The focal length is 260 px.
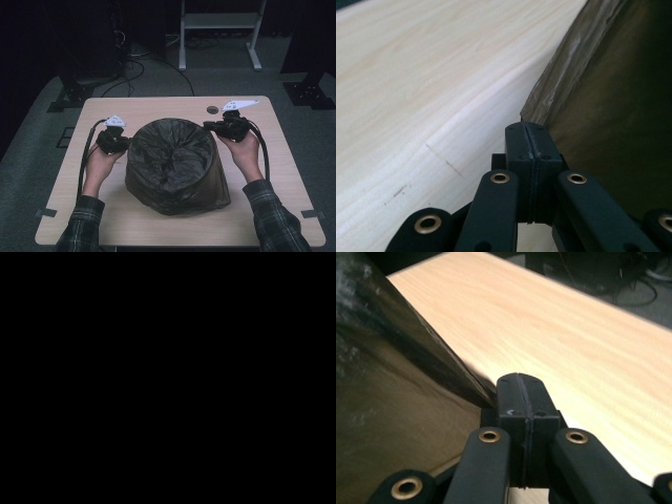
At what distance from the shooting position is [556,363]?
1.072 feet

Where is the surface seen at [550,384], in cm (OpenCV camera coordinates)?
(5.4, 0.8, 30.5)

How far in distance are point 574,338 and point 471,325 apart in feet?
0.487

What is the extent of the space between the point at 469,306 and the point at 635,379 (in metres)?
0.266

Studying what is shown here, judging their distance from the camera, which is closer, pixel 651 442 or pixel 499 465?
pixel 499 465

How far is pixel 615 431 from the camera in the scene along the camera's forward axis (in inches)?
10.34

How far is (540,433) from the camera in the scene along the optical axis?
0.082 meters

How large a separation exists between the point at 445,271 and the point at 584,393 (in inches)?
14.73

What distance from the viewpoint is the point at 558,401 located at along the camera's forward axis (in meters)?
0.289

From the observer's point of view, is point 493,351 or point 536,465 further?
point 493,351

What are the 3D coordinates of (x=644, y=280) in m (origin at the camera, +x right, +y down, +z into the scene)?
(0.937, -0.650, 1.761)

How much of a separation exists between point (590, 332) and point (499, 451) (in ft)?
1.081

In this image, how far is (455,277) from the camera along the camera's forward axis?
486 millimetres

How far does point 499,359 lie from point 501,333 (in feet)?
0.173

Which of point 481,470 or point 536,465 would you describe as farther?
point 536,465

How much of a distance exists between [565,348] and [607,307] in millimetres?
117

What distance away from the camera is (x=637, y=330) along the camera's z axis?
0.360 metres

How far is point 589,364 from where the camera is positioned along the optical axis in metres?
0.323

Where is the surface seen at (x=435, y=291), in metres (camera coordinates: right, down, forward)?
(-0.124, -0.155, 0.456)

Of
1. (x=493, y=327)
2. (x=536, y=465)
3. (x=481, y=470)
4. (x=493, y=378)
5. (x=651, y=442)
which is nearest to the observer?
(x=481, y=470)

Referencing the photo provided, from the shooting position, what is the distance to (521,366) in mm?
326

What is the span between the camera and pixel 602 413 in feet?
0.910

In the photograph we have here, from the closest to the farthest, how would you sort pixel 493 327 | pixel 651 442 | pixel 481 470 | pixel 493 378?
pixel 481 470
pixel 651 442
pixel 493 378
pixel 493 327
